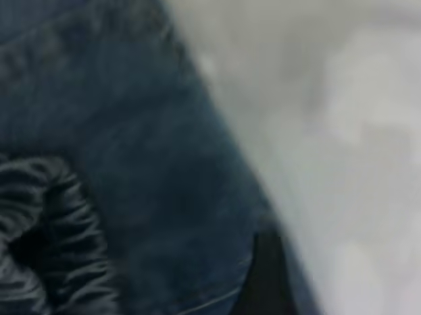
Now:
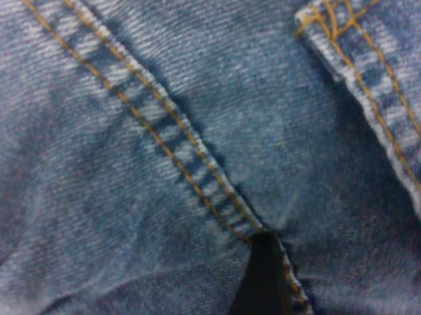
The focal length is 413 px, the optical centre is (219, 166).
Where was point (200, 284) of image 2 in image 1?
out of view
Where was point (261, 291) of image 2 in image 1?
on the gripper
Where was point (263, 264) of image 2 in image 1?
on the gripper
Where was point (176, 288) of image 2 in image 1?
out of view
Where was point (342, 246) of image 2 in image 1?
out of view
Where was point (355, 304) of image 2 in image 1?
out of view
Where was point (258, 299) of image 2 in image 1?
on the gripper
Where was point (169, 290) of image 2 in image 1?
out of view
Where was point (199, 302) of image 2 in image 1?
out of view
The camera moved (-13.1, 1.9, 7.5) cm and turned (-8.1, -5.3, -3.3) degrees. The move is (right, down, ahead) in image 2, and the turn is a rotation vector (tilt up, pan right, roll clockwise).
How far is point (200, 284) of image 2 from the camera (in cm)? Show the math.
Same point in image 1: out of view, so can't triangulate
Depth by eye ~ 11.9 cm
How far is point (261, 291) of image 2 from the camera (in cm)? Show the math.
Same point in image 1: it moves with the camera, so can't triangulate
Depth by eye ~ 9.2 cm
